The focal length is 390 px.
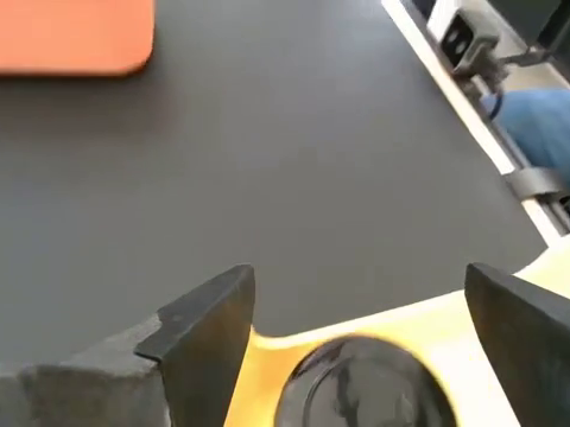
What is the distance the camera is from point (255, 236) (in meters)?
0.239

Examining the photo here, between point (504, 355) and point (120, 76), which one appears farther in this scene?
point (120, 76)

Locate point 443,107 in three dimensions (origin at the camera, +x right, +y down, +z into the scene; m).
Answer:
(0.145, -0.097, 0.340)

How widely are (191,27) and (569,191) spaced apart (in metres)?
0.359

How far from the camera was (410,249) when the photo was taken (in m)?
0.244

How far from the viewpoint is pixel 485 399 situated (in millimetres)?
184

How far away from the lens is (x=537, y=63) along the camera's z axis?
78.56 inches

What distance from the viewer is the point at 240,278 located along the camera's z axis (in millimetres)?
97

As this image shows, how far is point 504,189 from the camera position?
286 millimetres

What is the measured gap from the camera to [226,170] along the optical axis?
268 mm

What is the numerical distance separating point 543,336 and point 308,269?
16.4 centimetres

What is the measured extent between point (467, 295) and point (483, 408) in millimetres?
120

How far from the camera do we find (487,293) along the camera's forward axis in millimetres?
88

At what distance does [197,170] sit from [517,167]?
253 millimetres

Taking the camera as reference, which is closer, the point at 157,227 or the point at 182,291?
the point at 182,291

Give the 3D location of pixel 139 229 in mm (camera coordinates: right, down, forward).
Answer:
(-85, 9, 234)

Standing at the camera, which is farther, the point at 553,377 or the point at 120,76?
the point at 120,76

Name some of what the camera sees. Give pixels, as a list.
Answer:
- dark-lidded spice jar (355, 382)
